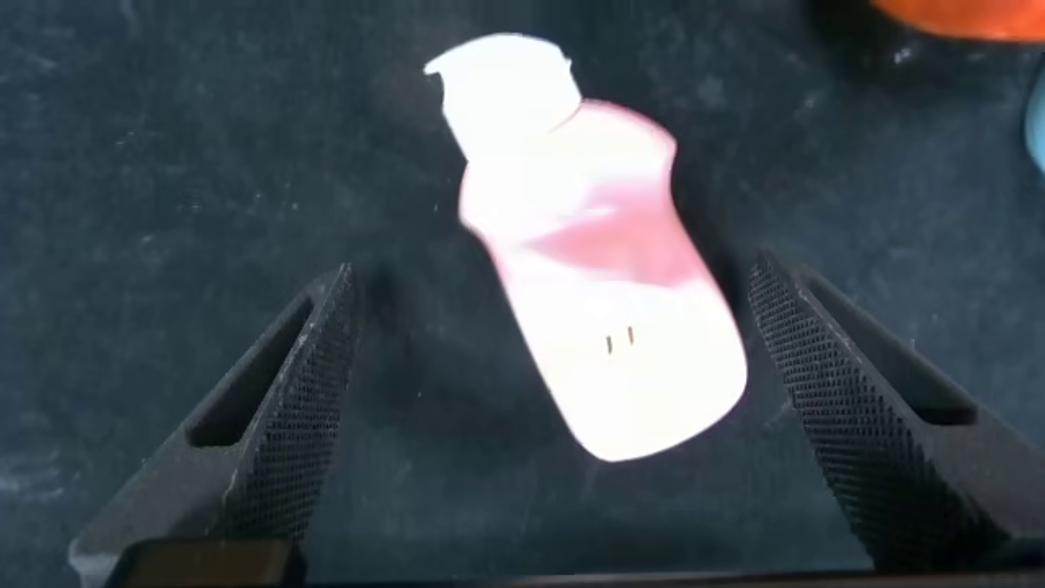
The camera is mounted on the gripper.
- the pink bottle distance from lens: 125 mm
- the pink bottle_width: 44 mm
